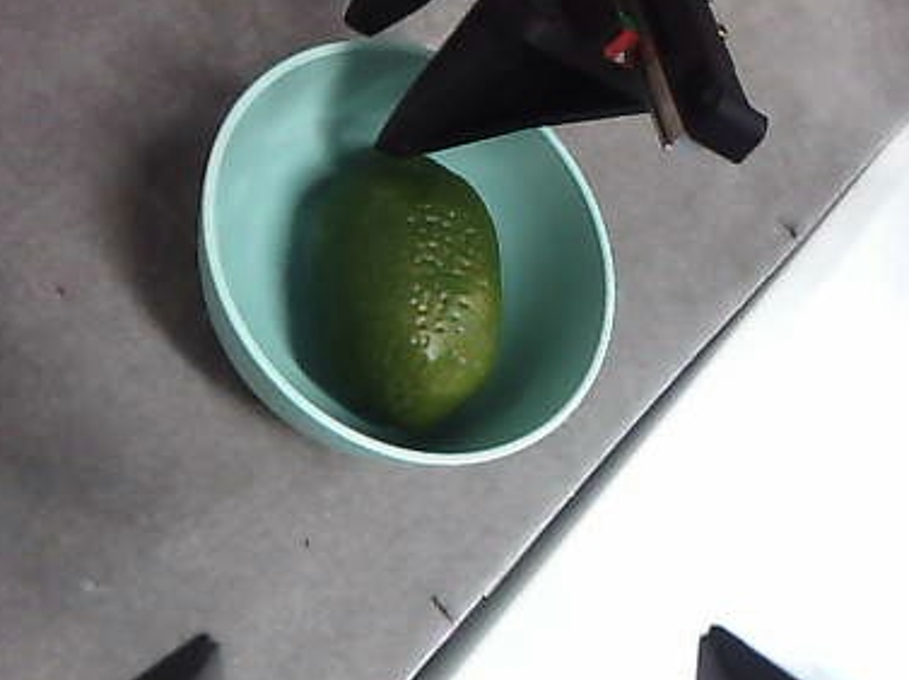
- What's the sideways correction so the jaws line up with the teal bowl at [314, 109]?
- Looks like 44 millimeters to the left.
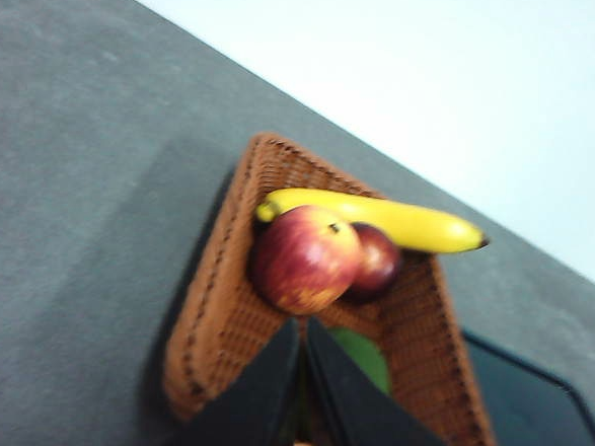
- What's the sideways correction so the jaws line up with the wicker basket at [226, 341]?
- Looks like 48 millimeters to the left.
